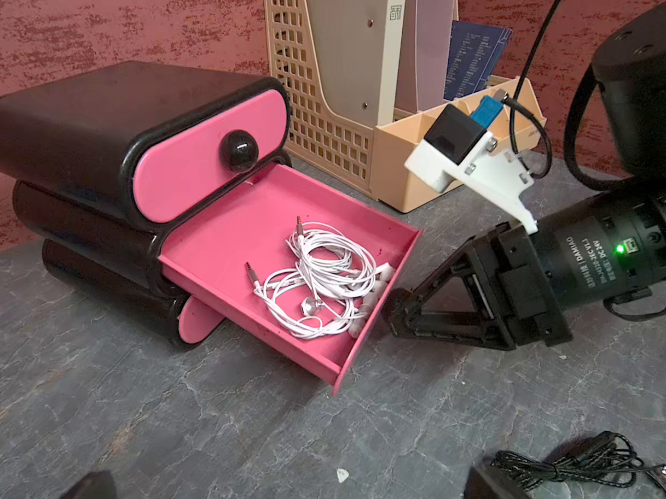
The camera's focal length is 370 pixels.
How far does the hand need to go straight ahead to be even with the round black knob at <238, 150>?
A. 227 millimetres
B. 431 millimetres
A
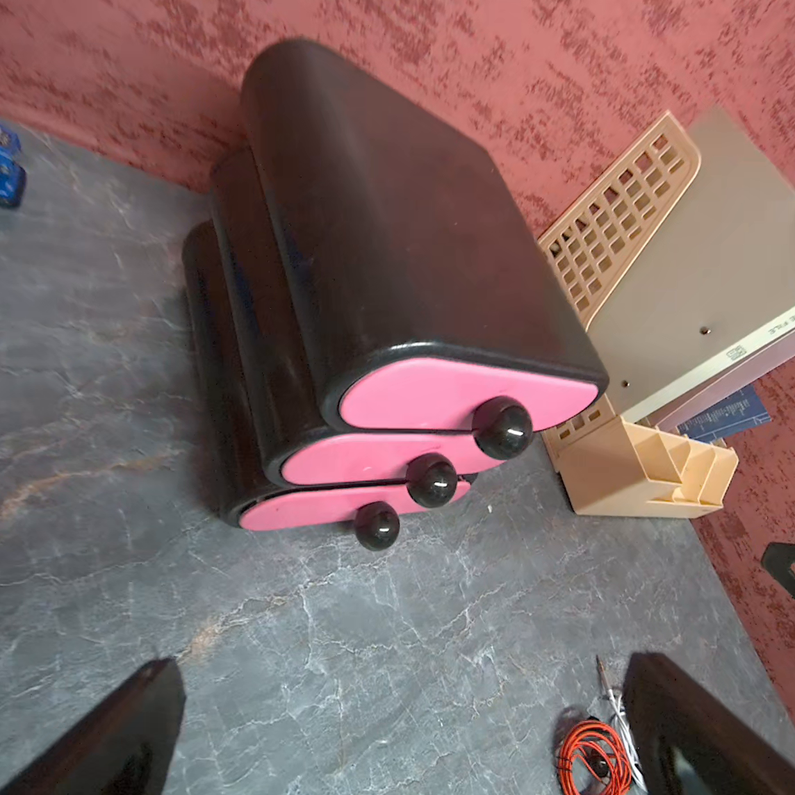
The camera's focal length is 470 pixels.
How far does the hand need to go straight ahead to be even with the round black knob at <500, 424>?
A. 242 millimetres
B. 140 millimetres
B
